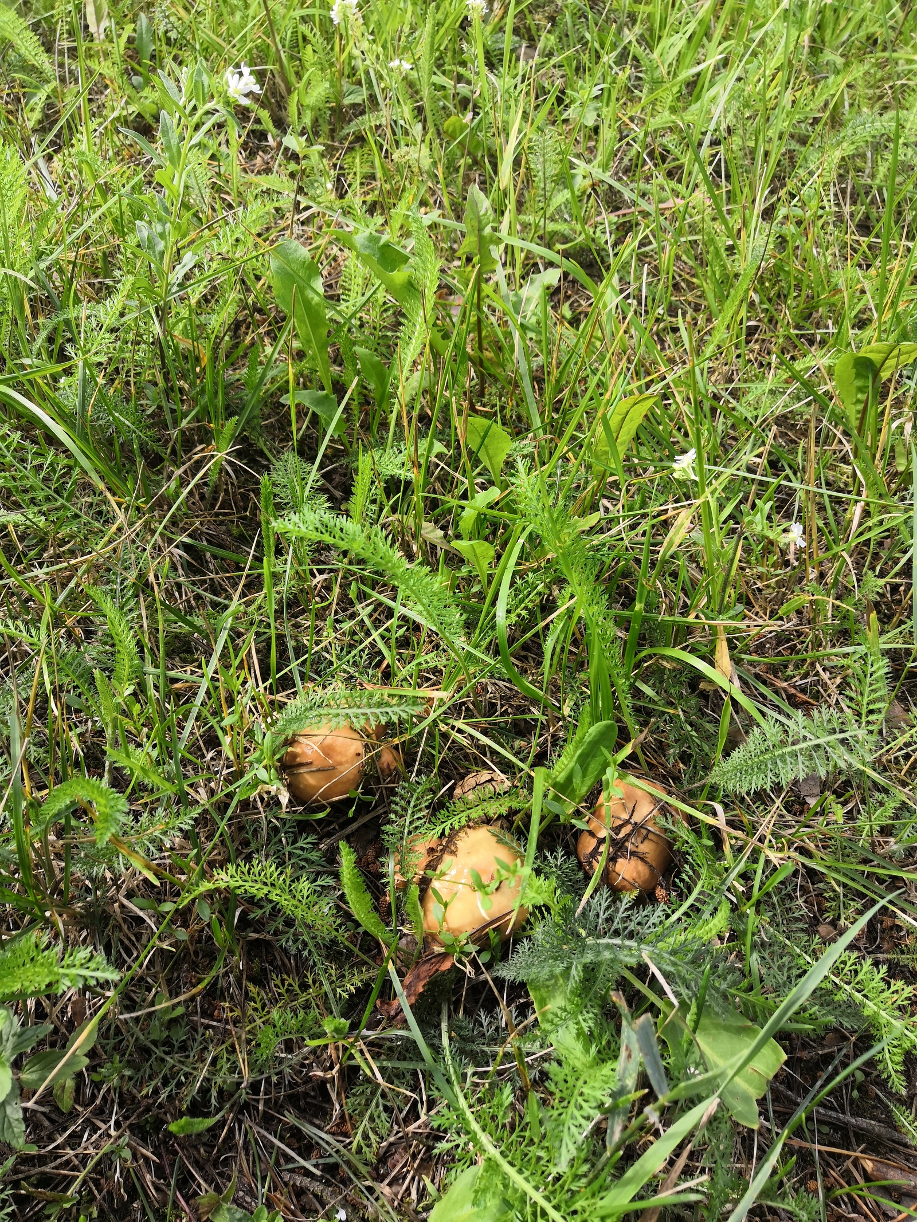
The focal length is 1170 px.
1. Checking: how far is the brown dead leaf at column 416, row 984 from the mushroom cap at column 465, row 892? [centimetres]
5.3
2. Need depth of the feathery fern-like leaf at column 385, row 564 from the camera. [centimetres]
59.8
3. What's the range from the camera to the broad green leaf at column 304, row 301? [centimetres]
69.9
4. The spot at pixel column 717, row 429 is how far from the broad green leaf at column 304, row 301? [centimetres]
27.2
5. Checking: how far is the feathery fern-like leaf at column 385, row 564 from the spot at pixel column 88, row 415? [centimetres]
21.6
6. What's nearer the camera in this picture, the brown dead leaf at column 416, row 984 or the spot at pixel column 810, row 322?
brown dead leaf at column 416, row 984
